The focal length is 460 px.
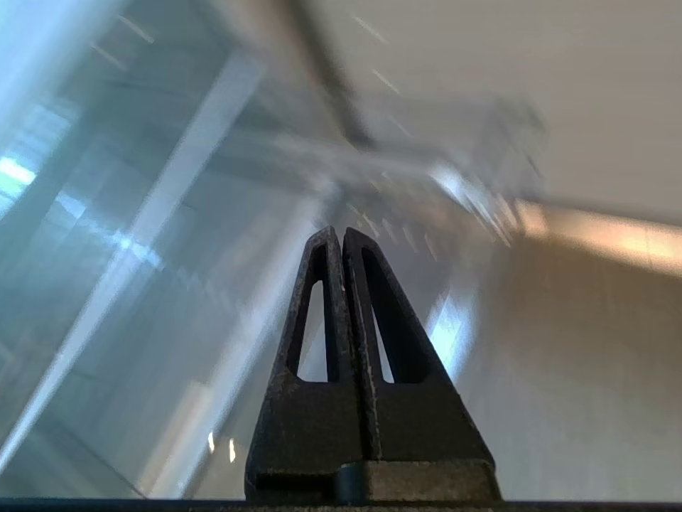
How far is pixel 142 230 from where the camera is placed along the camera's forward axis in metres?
0.392

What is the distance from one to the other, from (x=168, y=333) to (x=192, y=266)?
7.0 centimetres

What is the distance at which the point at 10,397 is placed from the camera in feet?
1.059

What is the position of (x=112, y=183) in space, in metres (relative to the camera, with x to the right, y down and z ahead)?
(-0.190, -0.061, 0.365)

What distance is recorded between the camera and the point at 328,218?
1.873 ft

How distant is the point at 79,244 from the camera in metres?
0.354

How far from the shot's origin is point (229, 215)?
1.591 ft

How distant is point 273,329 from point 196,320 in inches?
3.87

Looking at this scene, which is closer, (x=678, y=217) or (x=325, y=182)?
(x=678, y=217)

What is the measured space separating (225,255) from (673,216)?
1.309 ft

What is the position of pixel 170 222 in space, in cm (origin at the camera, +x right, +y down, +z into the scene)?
(-16.1, -3.2, 42.2)

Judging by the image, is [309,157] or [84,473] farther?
[309,157]

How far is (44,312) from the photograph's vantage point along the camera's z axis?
0.336m

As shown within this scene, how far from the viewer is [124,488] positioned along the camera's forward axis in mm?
426

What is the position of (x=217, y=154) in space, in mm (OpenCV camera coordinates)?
(-129, -106, 470)

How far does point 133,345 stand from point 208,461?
0.167 m

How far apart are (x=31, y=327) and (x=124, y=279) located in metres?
0.081

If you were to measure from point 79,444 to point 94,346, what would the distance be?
87 millimetres

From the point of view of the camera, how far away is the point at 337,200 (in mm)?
571

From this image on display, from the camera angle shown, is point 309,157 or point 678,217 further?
point 309,157

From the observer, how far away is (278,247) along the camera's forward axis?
21.23 inches
